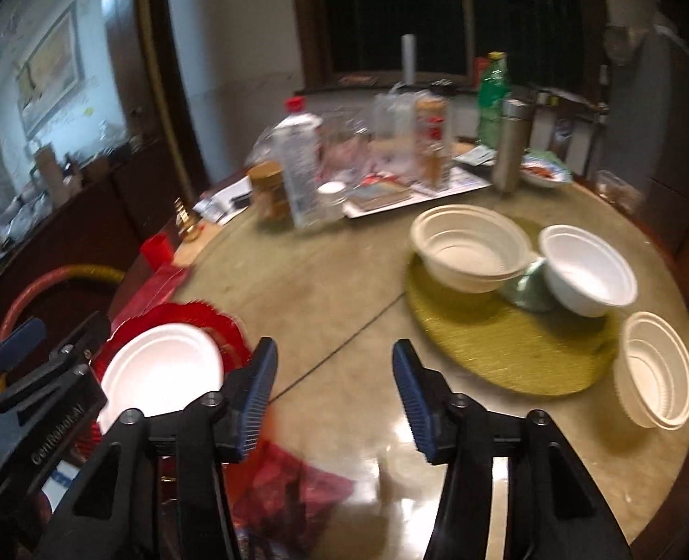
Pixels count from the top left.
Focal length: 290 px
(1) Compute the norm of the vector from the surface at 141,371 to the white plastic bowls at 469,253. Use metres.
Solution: 0.396
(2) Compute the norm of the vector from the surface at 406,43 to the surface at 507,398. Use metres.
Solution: 1.551
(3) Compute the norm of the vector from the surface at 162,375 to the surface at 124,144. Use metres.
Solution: 1.243
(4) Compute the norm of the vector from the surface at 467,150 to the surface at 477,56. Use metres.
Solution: 1.017
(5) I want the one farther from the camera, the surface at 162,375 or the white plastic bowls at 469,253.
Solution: white plastic bowls at 469,253
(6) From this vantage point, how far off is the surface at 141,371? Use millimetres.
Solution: 205
